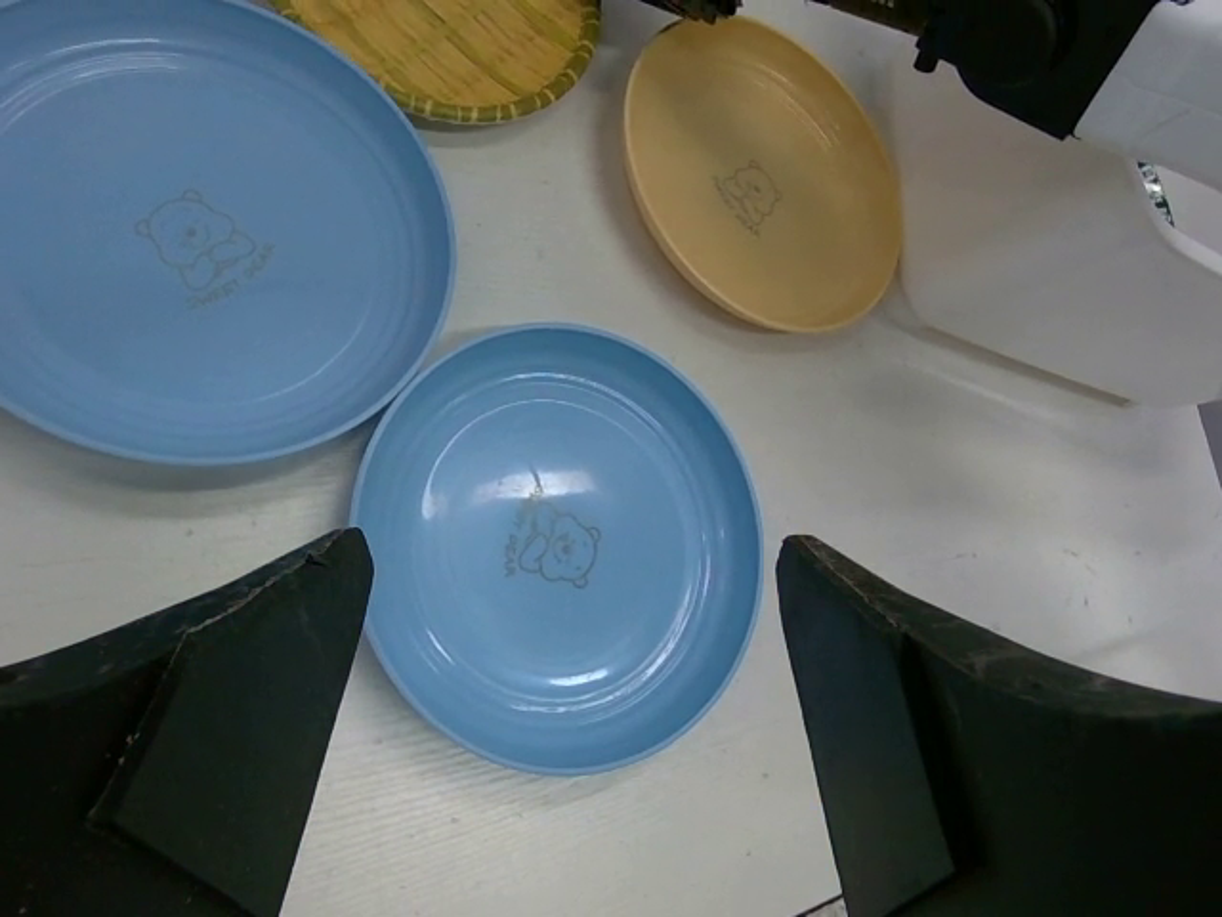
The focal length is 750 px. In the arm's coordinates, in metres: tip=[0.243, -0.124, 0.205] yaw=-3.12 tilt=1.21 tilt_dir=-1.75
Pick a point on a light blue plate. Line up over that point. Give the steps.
Light blue plate: pixel (554, 505)
Going straight down, the gripper lands at: (373, 615)
Gap right in the image ≈ 0.078 m
Gap up in the image ≈ 0.053 m
Image right, in the arm's axes = (cos(yaw), sin(yaw)) = (cos(-3.12), sin(-3.12)) = (-1.000, -0.022)
Image up, in the arm's axes = (-sin(yaw), cos(yaw)) = (0.022, -1.000)
Move = gap right × image right + gap up × image up = 0.078 × (-1.000, -0.022) + 0.053 × (0.022, -1.000) = (-0.077, -0.055) m
Target = tip + move = (0.243, -0.124) + (-0.077, -0.055) = (0.166, -0.179) m
Length of the move = √((-0.077)² + (-0.055)²) = 0.095 m
Lined up to begin with (within 0.02 m)? 0.095 ≥ 0.02, so no
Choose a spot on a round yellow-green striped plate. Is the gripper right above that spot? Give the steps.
Round yellow-green striped plate: pixel (461, 62)
Going straight down, the gripper lands at: (373, 615)
Gap right in the image ≈ 0.016 m
Gap up in the image ≈ 0.272 m
Image right, in the arm's axes = (cos(yaw), sin(yaw)) = (cos(-3.12), sin(-3.12)) = (-1.000, -0.022)
Image up, in the arm's axes = (-sin(yaw), cos(yaw)) = (0.022, -1.000)
Move = gap right × image right + gap up × image up = 0.016 × (-1.000, -0.022) + 0.272 × (0.022, -1.000) = (-0.010, -0.272) m
Target = tip + move = (0.243, -0.124) + (-0.010, -0.272) = (0.233, -0.396) m
Length of the move = √((-0.010)² + (-0.272)²) = 0.272 m
Lined up (within 0.02 m)? 0.272 ≥ 0.02, so no
